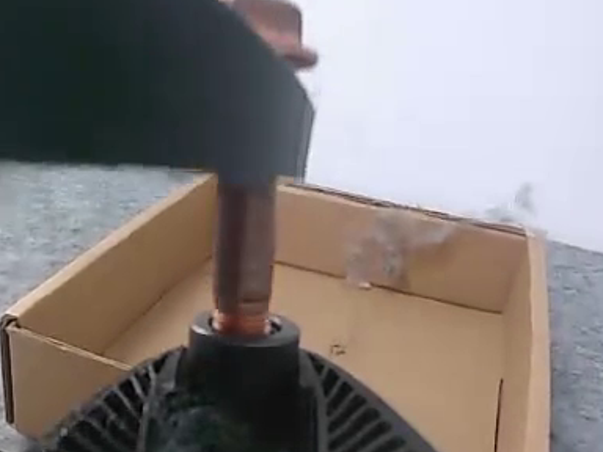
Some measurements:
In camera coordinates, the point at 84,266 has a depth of 260 mm.
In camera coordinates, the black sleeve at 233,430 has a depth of 118 mm.
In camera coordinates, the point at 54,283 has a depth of 246 mm.
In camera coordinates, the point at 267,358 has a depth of 118 mm.
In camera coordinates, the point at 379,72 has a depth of 461 mm.
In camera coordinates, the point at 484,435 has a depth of 267 mm.
